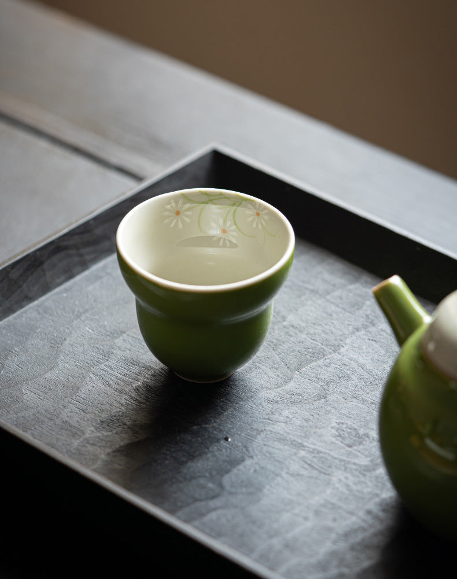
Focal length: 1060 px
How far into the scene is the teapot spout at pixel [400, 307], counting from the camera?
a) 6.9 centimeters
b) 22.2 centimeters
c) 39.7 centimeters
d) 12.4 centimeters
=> c
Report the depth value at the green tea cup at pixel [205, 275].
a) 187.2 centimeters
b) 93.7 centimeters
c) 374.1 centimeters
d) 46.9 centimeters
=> d
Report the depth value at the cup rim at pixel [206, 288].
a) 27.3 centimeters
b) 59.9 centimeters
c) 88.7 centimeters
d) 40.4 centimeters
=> d
